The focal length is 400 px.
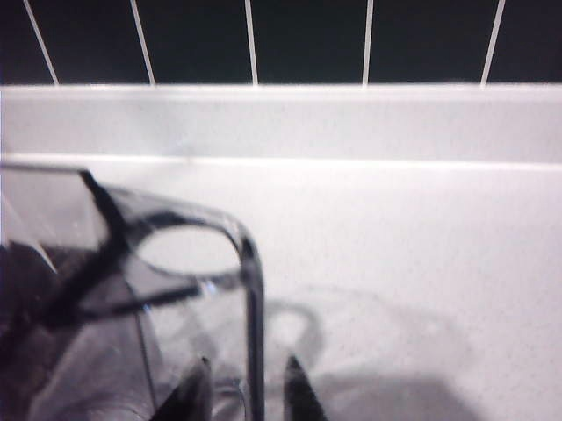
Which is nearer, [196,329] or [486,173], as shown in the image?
[196,329]

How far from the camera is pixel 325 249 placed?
224 mm

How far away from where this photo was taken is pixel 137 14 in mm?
268

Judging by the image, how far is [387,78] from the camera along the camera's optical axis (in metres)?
0.271

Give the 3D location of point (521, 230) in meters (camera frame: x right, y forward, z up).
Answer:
(0.134, 0.228, -0.012)

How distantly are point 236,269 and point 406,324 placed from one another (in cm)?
9.0

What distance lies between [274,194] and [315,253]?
6.5cm

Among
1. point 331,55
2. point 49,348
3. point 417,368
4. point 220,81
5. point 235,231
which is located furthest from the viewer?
point 220,81

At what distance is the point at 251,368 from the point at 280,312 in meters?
0.031

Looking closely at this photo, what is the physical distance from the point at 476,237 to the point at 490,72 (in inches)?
4.46

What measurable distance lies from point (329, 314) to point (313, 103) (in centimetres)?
15.0

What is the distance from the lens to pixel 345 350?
17.1 centimetres

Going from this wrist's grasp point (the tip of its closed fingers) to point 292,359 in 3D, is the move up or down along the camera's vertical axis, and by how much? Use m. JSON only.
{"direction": "down", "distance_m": 0.026}

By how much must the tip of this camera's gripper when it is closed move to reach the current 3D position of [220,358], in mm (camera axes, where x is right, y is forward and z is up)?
(-19, 76, -27)

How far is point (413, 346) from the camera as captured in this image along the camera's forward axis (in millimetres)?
170

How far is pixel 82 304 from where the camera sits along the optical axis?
20.2 cm

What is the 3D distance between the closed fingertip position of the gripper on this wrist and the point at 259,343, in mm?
84

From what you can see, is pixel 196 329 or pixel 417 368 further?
pixel 196 329

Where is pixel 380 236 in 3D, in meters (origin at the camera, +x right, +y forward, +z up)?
(0.055, 0.230, -0.016)

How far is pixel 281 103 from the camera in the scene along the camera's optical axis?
0.909 feet

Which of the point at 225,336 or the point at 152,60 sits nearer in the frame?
the point at 225,336

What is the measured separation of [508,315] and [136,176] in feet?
0.830

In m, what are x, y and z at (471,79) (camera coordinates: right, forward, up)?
(0.122, 0.264, 0.086)

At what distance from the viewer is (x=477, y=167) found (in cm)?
28.3

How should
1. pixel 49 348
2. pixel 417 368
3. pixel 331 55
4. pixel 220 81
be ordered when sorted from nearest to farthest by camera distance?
pixel 417 368, pixel 49 348, pixel 331 55, pixel 220 81

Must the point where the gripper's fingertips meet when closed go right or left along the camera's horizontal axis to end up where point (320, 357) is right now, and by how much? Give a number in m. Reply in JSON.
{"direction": "right", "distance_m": 0.023}

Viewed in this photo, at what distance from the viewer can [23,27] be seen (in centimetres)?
28.2
